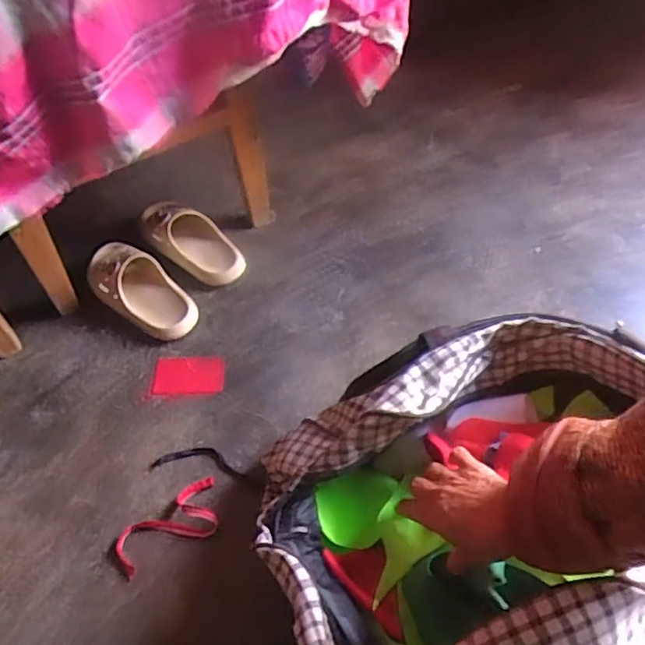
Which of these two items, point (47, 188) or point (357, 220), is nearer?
point (47, 188)

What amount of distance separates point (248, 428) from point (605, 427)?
480mm

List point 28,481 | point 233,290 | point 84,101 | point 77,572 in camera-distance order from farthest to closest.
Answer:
point 233,290, point 28,481, point 77,572, point 84,101

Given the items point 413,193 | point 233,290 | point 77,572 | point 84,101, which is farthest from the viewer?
point 413,193

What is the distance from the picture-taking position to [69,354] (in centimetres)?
87.3

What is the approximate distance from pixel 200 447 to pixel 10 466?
249 millimetres

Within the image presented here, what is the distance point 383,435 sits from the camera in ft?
1.936

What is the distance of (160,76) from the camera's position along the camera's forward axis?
62.1 cm

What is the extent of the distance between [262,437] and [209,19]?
0.500 m

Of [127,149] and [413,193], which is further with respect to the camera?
[413,193]

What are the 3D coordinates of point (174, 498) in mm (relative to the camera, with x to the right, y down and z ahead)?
(-183, 217, 722)

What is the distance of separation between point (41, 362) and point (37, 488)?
0.635 ft

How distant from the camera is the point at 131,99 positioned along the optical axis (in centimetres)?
60.7

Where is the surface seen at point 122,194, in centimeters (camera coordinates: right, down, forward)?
(-38.6, -24.8, 113.2)

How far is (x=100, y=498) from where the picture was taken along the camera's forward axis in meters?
0.746

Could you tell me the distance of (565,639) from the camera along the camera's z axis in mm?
436

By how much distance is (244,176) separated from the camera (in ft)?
3.116

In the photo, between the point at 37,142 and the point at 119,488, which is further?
the point at 119,488

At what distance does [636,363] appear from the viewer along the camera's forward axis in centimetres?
57.4

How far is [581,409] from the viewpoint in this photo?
662 millimetres

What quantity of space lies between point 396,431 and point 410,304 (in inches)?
13.48

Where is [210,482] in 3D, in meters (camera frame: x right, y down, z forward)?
(-0.142, 0.203, 0.743)

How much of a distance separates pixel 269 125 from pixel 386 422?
27.81 inches
